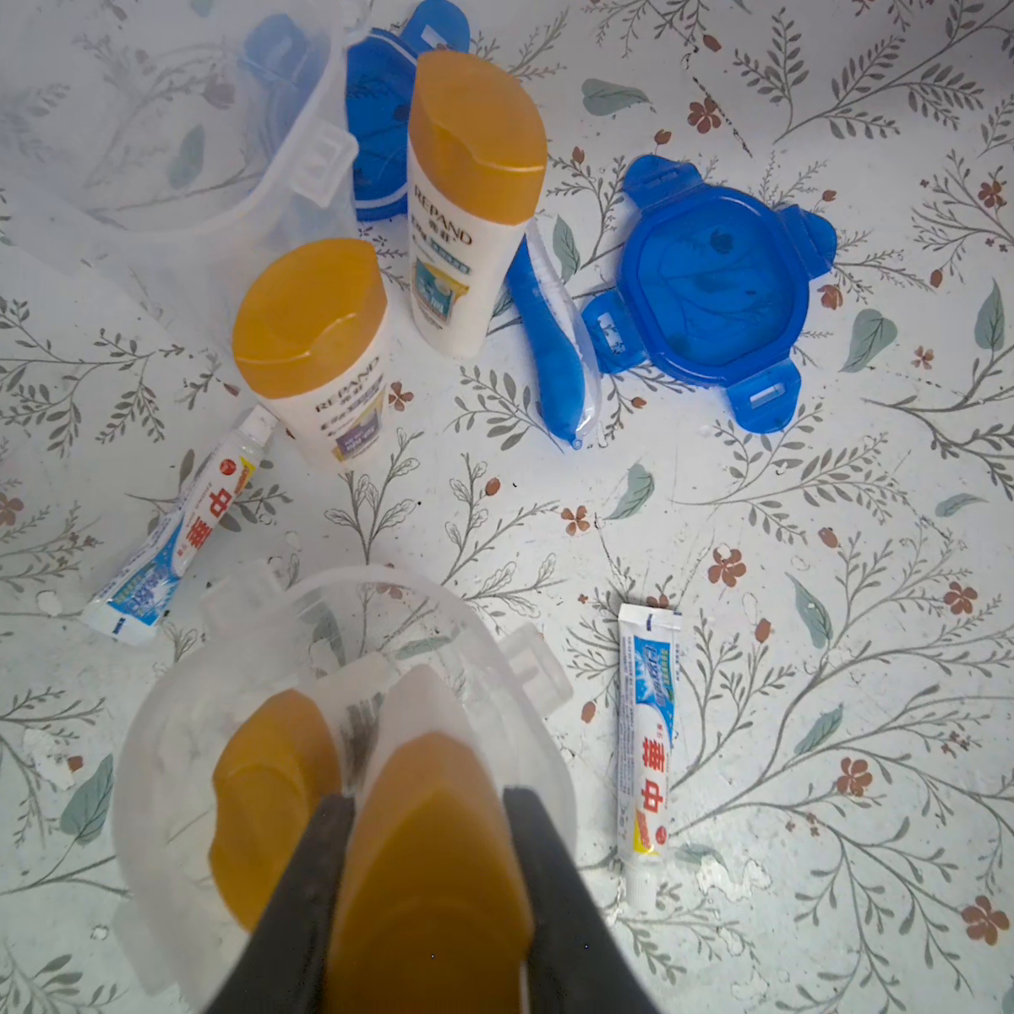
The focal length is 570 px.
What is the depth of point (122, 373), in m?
0.249
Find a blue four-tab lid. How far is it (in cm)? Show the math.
Position in the image: (707, 301)
Edges: (683, 380), (742, 193)
Apparent size = sqrt((742 - 683)^2 + (380 - 193)^2) = 196 px
Physical size ≈ 8.6 cm
Depth = focal length * physical size / apparent size = 570 * 8.6 / 196 = 25.0 cm
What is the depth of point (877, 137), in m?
0.270
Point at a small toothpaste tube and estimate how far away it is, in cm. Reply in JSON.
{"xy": [127, 607], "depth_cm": 22.4}
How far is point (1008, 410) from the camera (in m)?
0.255
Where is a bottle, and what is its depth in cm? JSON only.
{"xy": [476, 160], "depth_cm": 14.4}
